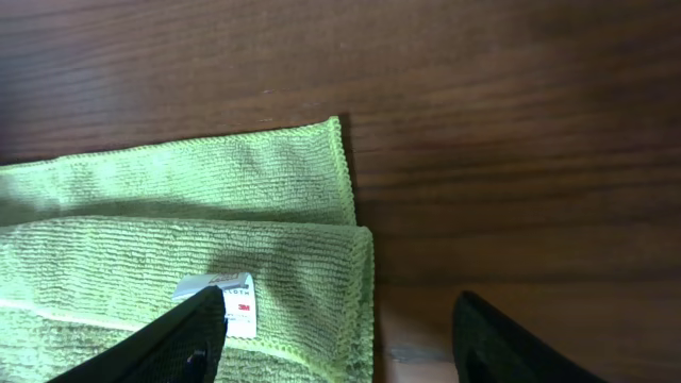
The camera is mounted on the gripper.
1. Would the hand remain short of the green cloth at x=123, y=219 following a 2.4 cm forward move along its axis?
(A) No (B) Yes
(B) Yes
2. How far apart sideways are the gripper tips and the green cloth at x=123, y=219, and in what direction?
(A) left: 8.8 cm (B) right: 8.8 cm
(A) left: 8.8 cm
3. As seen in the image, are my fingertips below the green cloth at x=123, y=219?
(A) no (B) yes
(B) yes
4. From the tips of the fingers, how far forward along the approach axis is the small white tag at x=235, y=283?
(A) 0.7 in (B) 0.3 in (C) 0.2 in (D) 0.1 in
(A) 0.7 in
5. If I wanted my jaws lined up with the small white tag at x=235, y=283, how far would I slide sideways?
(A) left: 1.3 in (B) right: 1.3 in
(A) left: 1.3 in
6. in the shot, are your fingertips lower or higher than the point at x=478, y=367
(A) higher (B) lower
(A) higher
